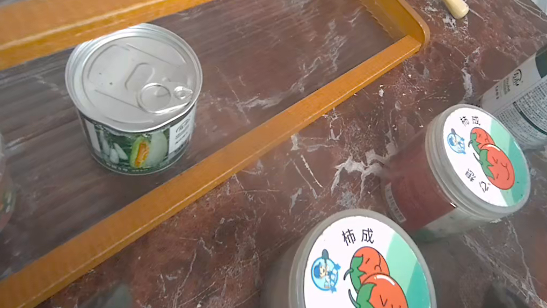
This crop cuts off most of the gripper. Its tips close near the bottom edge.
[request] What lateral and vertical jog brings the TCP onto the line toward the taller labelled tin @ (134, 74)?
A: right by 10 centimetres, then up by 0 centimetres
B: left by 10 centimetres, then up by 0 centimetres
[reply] B
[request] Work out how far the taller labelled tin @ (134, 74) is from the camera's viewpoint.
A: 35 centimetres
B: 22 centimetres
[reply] B
